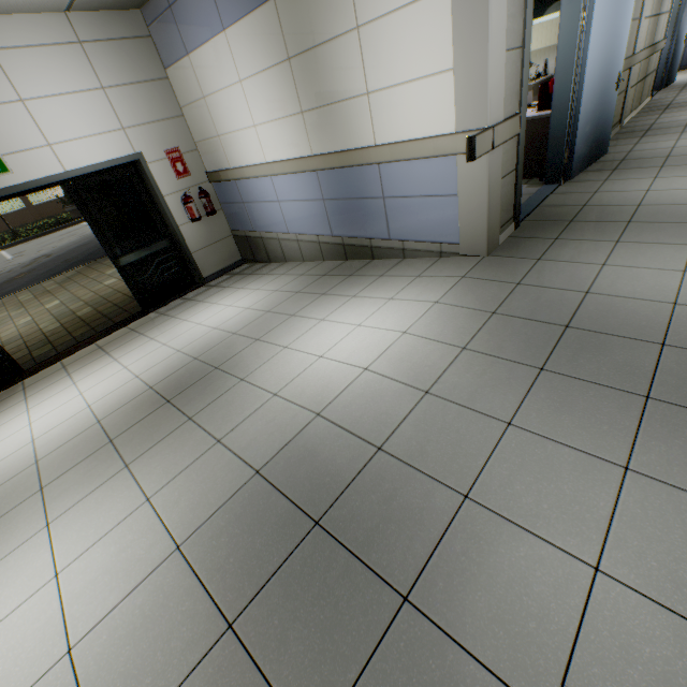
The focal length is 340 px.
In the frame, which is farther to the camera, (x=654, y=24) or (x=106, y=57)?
(x=654, y=24)

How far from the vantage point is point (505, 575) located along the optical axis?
130cm

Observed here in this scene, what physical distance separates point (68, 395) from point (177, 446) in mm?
2464

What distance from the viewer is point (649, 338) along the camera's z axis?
2.11 m

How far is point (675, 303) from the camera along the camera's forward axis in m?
2.31

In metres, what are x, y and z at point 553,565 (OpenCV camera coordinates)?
(0.79, 0.84, 1.30)

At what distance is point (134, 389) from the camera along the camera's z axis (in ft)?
11.4

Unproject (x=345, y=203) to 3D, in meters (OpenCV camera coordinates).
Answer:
(0.02, -1.80, 4.41)

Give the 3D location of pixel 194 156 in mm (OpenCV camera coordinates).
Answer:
(-2555, -3219, 5902)

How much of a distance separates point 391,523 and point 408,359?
3.86 feet

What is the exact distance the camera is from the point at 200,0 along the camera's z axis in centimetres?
414

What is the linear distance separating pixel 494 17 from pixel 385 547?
11.7 ft

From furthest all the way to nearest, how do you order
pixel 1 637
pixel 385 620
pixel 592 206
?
pixel 592 206, pixel 1 637, pixel 385 620

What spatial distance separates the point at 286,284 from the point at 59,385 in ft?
10.1

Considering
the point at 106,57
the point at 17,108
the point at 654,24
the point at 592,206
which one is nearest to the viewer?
the point at 592,206

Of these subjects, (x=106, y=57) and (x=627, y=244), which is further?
(x=106, y=57)

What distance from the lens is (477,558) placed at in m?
1.37

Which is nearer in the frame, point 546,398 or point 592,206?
point 546,398

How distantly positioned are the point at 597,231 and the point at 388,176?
7.18 feet

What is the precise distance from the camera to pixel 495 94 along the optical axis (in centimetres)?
281

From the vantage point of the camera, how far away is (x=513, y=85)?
306 cm

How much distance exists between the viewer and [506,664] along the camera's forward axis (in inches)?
43.8

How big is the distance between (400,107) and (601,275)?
92.5 inches
